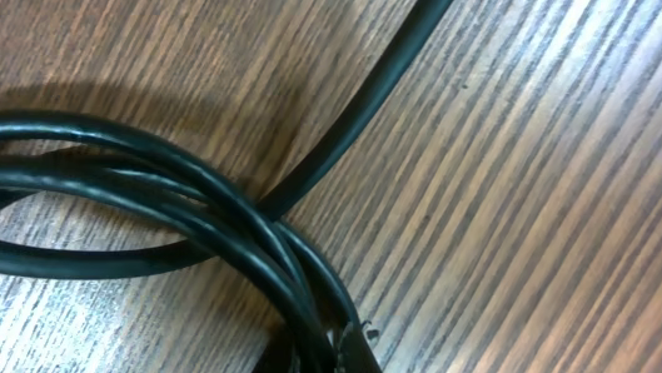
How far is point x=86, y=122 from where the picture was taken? 7.6 cm
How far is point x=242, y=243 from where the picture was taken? 7.7 cm
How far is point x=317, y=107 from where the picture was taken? 9.5 cm
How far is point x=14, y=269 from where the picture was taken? 7.1 cm
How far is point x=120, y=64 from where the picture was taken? 8.4 cm
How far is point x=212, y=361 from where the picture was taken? 9.8 cm
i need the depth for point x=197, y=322 9.6 cm
